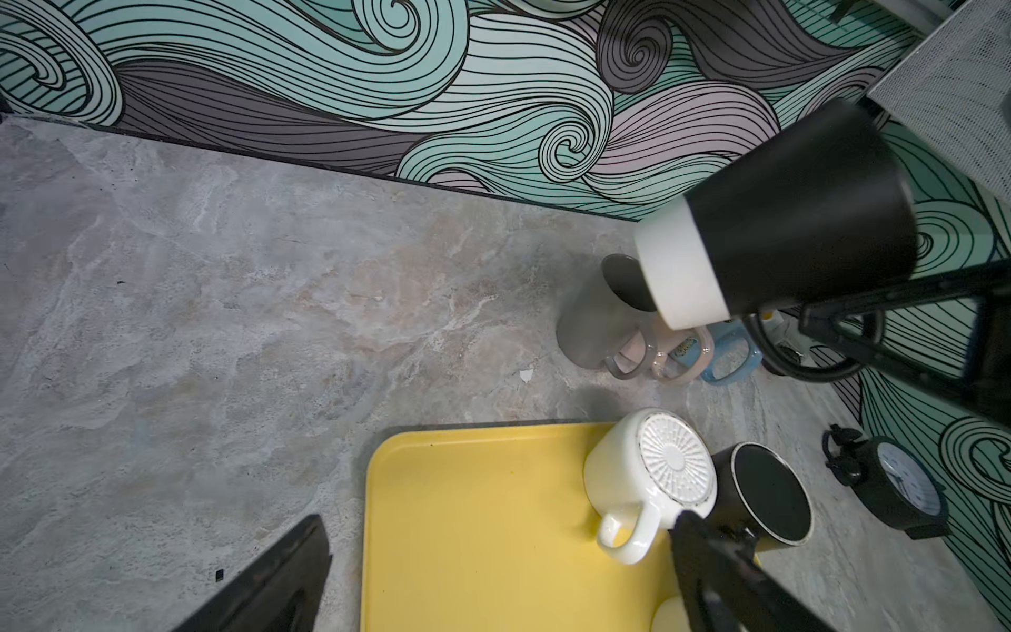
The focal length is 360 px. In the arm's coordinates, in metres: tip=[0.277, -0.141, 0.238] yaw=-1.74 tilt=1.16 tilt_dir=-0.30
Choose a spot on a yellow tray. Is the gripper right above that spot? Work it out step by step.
Yellow tray: at (482, 554)
Spot straight below the gripper: (405, 595)
Error right in the picture ~ 0.058 m
Error up in the picture ~ 0.027 m
Picture right, in the arm's axes = (cos(yaw), sin(yaw)) = (cos(-1.74), sin(-1.74)) = (-0.168, -0.986)
Picture up, in the arm's axes = (-sin(yaw), cos(yaw)) = (0.986, -0.168)
Move = error right * picture right + error up * picture up = 0.058 * (-0.168, -0.986) + 0.027 * (0.986, -0.168) = (0.017, -0.062) m
Target = tip + move = (0.277, -0.141) + (0.017, -0.062) = (0.294, -0.203) m
Length of the move = sqrt(0.017**2 + (-0.062)**2) = 0.064 m
Lined up (within 0.02 m)? 0.064 >= 0.02, so no
